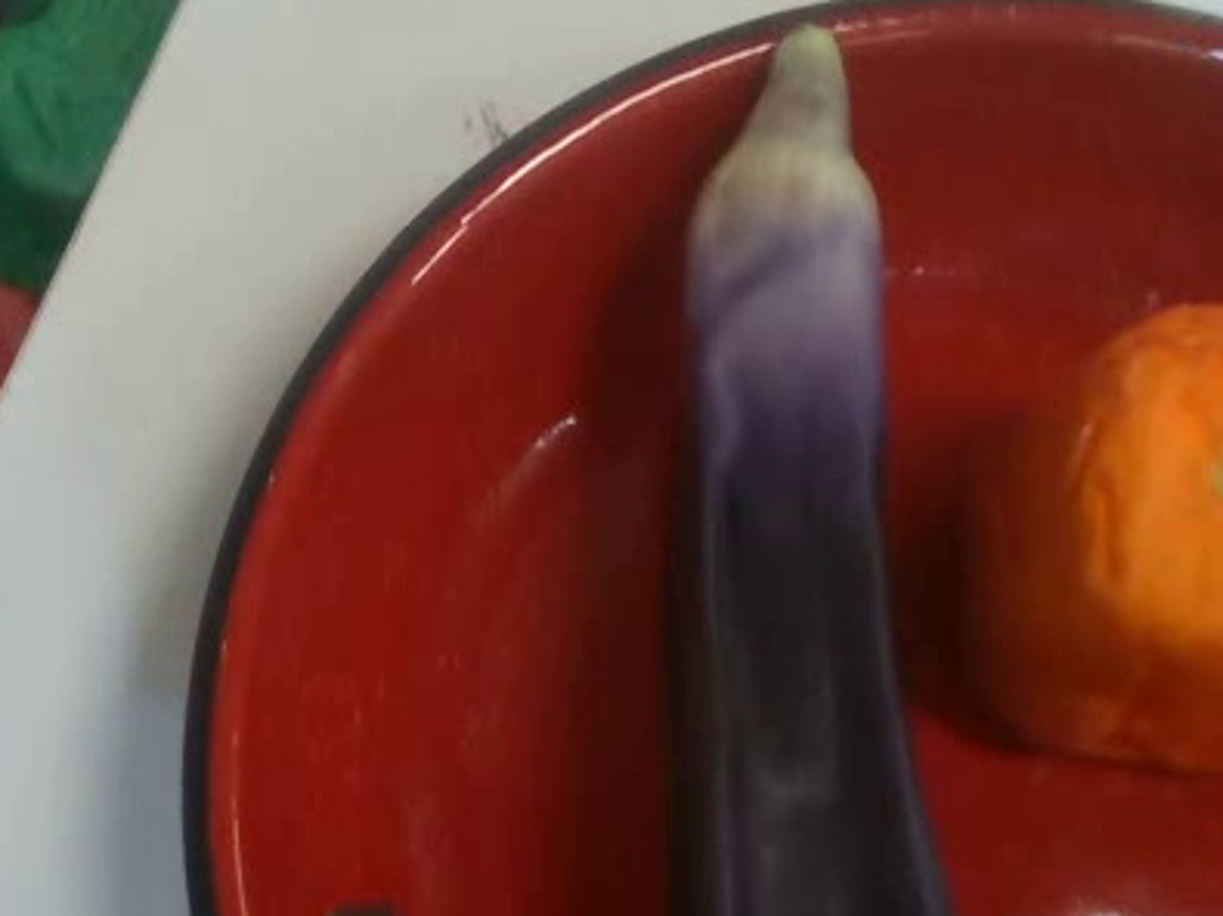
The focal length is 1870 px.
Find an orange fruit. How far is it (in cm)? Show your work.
Pixel: (1205, 536)
Edge pixels: (1189, 775), (1202, 304)
Size in pixels = √((1202 − 1189)² + (775 − 304)²) = 471 px
Actual size ≈ 6.9 cm
Depth = focal length × actual size ÷ size in pixels = 1870 × 6.9 ÷ 471 = 27.4 cm
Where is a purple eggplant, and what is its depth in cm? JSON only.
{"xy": [809, 809], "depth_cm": 25.1}
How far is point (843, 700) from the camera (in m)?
0.256
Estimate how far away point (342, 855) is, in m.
0.271
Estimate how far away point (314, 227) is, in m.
0.315
